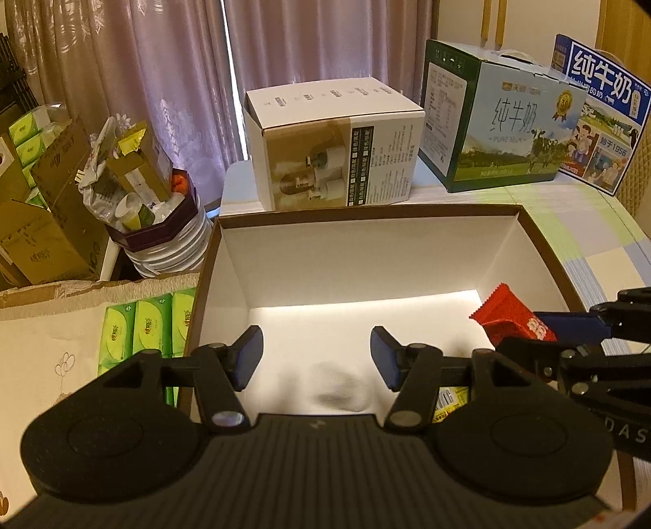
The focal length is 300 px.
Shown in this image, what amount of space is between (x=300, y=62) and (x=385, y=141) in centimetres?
96.3

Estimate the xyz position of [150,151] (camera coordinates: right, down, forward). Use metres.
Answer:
(-0.423, -0.270, 0.652)

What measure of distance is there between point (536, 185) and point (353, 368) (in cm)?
43.5

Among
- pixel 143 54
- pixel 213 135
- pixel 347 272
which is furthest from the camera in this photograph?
pixel 213 135

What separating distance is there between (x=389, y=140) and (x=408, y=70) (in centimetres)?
103.3

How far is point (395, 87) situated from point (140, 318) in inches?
48.35

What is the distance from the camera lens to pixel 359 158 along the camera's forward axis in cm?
30.0

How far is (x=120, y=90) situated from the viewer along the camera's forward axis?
905 mm

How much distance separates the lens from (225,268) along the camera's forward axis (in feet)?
0.67

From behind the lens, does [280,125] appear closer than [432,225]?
No

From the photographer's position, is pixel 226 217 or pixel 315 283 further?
pixel 315 283

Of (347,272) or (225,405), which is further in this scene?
(347,272)

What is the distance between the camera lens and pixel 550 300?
0.547 feet

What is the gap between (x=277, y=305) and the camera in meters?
0.27

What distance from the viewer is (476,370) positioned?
7.8 cm

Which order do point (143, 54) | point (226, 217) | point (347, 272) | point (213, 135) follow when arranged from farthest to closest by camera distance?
point (213, 135) → point (143, 54) → point (347, 272) → point (226, 217)

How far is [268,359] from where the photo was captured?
0.796 ft

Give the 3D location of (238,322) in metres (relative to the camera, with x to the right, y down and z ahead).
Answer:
(-0.062, 0.050, 0.231)

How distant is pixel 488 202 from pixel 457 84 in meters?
0.17

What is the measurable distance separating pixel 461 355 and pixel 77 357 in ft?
2.37

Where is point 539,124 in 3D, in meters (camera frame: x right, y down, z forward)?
(0.318, -0.191, 0.316)

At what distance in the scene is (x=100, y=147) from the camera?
1.977ft

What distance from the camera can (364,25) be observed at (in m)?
0.89
